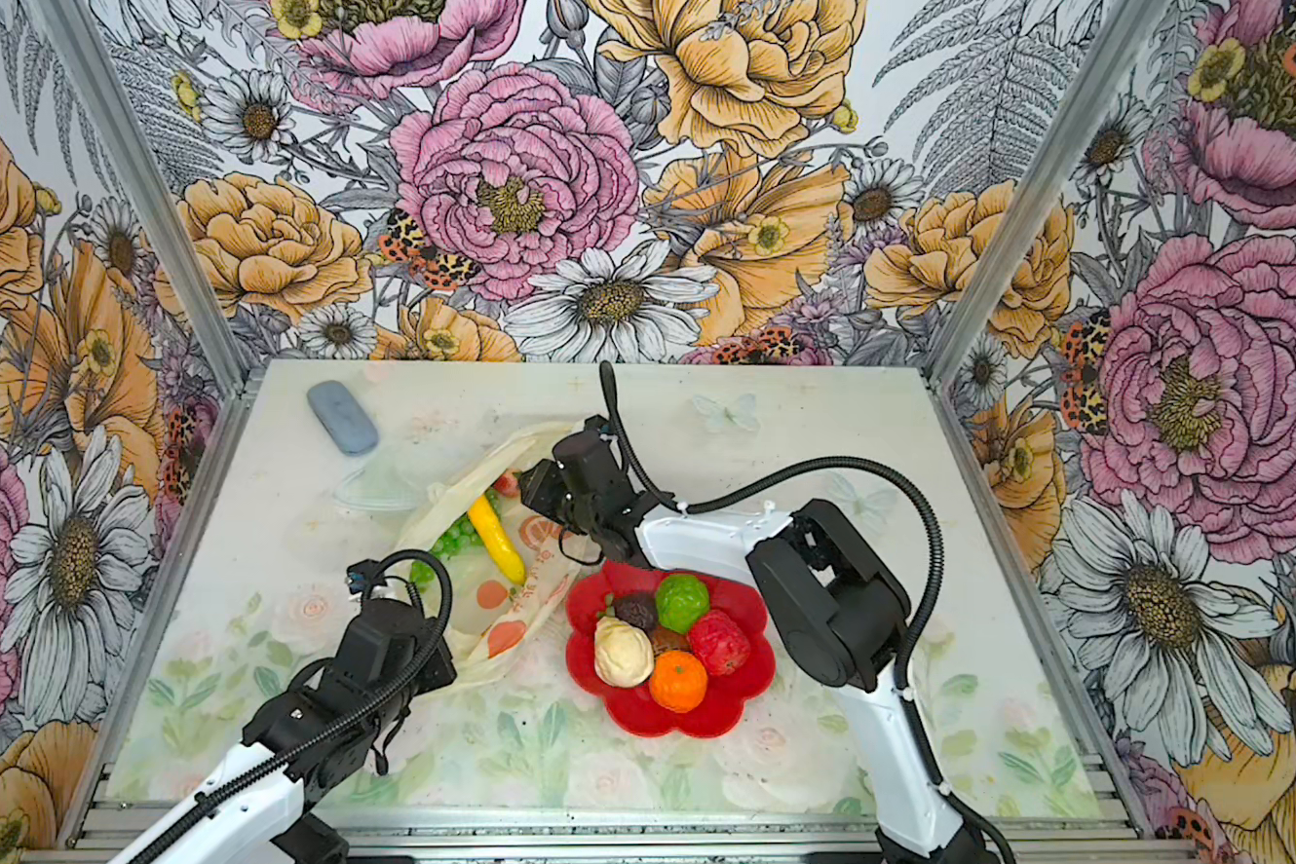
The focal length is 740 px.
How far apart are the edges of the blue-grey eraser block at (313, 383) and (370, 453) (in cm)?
16.2
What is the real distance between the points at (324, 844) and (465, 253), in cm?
78.1
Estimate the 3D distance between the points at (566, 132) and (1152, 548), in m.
0.855
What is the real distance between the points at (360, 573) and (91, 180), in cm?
60.3
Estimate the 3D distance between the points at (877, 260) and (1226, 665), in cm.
65.3
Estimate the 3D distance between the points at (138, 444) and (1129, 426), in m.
1.254
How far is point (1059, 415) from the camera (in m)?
0.995
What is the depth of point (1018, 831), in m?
0.822
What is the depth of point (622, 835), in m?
0.818
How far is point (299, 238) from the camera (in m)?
1.085
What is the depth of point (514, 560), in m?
0.972
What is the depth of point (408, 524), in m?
0.888
